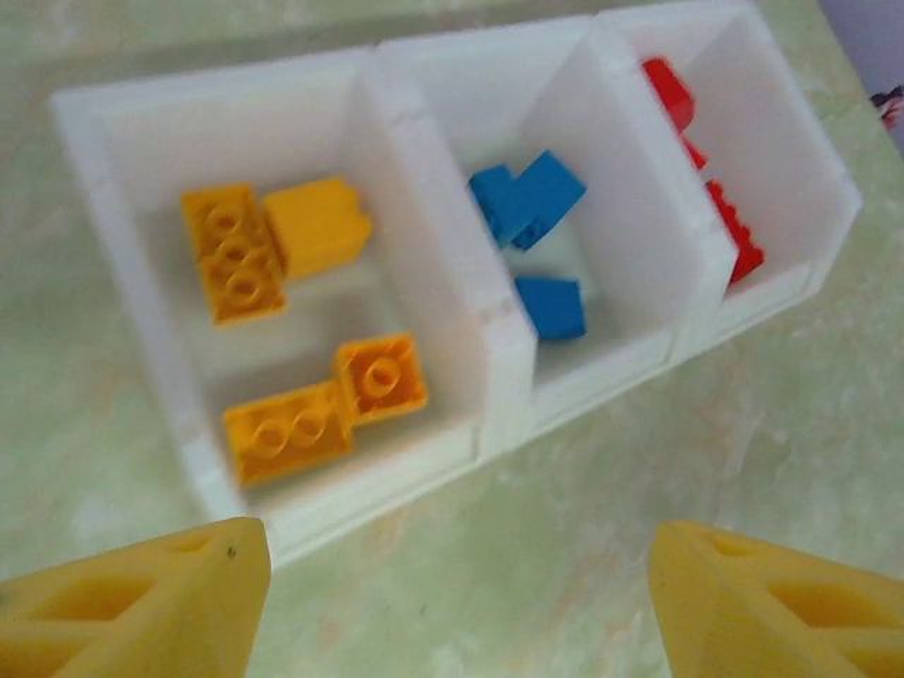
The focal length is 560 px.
Operator: Relative to my fingertips, how far to the side is the tray @ (445, 212)?
Robot: 0.7 cm left
Operator: Find the depth of the tray @ (445, 212).
Robot: 22.2 cm
Operator: In the eye-in-hand camera, how far vertically is the tray @ (445, 212) from the gripper's approach line?
Robot: 0.8 cm up
